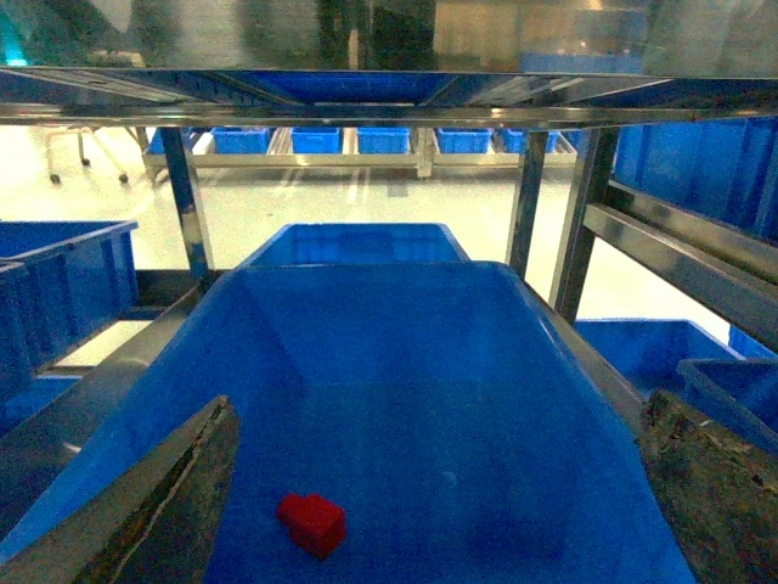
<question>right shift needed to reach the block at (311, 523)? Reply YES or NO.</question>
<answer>NO</answer>
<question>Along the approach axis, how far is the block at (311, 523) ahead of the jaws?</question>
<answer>around 18.0 centimeters</answer>
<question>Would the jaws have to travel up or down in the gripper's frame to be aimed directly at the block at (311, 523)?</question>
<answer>down</answer>
